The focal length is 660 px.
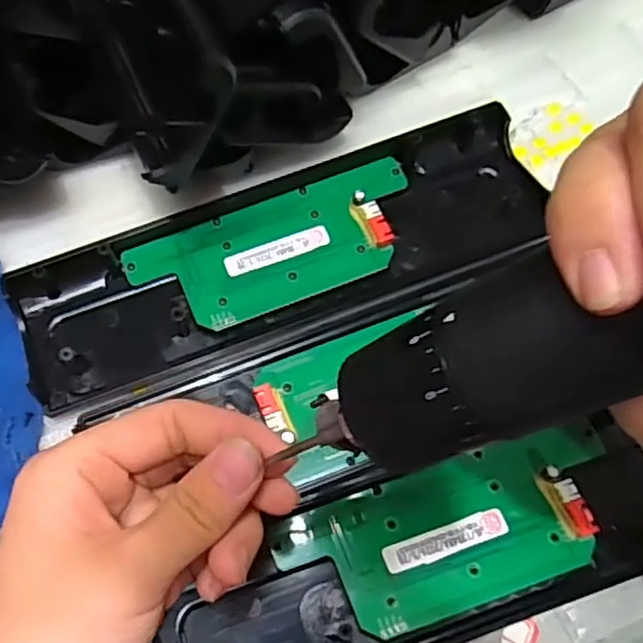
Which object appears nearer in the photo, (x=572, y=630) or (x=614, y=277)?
(x=614, y=277)

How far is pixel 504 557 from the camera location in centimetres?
25.5

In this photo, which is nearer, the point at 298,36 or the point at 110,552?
the point at 110,552

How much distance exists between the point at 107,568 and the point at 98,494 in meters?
0.025

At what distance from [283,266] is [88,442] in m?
0.140

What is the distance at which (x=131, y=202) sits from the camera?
325 mm

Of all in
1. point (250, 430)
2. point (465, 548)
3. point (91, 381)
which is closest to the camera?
point (250, 430)

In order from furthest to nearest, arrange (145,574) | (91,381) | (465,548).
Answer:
(91,381) → (465,548) → (145,574)

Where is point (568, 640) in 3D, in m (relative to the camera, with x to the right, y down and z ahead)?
(0.094, 0.124, 0.258)

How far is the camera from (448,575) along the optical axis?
0.250m

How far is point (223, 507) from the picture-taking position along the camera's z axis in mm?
188

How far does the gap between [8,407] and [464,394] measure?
215 millimetres

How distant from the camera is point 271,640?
0.804ft

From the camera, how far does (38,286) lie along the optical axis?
0.296 meters

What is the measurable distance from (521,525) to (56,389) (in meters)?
0.201

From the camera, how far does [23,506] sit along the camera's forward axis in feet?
0.593

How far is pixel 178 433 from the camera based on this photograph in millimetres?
203

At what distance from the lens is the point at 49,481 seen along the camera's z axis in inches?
7.20

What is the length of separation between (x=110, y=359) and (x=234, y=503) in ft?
0.414

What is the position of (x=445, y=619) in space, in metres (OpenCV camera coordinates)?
(0.045, 0.112, 0.245)

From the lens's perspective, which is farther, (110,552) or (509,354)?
(110,552)

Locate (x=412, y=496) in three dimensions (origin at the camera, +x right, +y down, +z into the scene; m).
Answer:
(0.035, 0.071, 0.263)

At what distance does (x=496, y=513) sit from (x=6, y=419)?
208 millimetres
